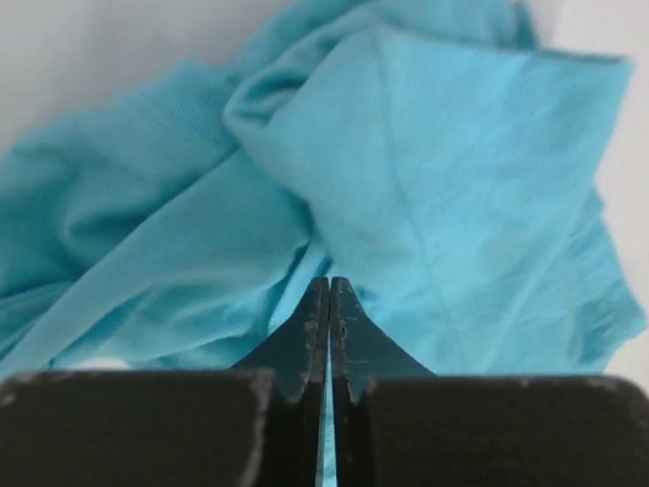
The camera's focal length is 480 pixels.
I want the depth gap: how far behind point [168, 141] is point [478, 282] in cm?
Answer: 3.0cm.
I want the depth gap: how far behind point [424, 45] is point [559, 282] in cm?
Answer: 6.6cm.
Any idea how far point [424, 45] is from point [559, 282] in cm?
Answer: 12.0cm.
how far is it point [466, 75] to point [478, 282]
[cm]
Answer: 7.4cm.
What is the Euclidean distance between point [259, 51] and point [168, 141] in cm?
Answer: 3.9cm.
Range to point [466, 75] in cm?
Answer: 13.7cm.
